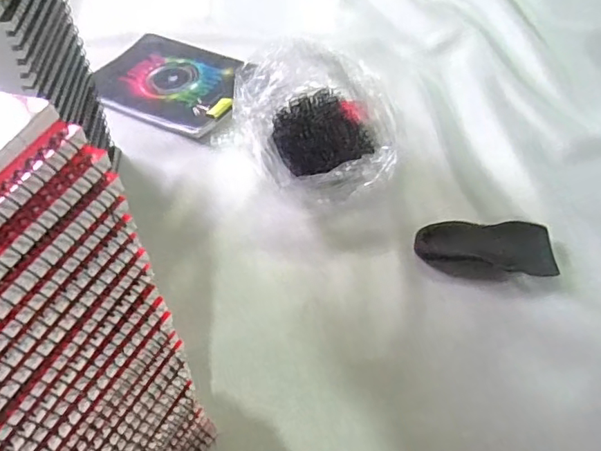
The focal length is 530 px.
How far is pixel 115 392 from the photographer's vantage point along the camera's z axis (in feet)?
0.836

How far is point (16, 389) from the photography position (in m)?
0.195

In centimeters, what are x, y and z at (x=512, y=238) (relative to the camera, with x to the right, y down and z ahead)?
(18.9, 1.1, 48.9)

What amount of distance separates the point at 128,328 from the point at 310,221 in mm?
308

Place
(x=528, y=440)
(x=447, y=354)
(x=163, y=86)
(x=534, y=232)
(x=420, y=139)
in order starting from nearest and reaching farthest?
(x=528, y=440) → (x=447, y=354) → (x=534, y=232) → (x=420, y=139) → (x=163, y=86)

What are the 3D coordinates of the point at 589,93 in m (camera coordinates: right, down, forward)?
(0.346, -0.158, 0.660)

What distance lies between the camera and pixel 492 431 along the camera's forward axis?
397 mm

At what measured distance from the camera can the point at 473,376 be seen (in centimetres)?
42.5

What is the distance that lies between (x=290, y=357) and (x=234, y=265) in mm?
113

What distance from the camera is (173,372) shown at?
30.1 cm

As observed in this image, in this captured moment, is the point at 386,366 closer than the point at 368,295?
Yes

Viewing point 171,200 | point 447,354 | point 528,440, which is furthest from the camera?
point 171,200

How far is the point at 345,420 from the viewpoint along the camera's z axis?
400 mm

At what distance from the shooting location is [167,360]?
0.292 meters

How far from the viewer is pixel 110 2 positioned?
2.928ft

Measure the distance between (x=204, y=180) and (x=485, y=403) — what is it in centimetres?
34.1

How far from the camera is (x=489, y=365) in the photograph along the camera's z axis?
16.94 inches

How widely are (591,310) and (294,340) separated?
0.806ft

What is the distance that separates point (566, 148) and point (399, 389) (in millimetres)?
334

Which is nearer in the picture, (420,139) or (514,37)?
(420,139)

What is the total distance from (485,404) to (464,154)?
10.86 inches

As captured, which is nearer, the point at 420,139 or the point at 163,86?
the point at 420,139

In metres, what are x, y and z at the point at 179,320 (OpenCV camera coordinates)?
(-0.107, 0.084, 0.465)
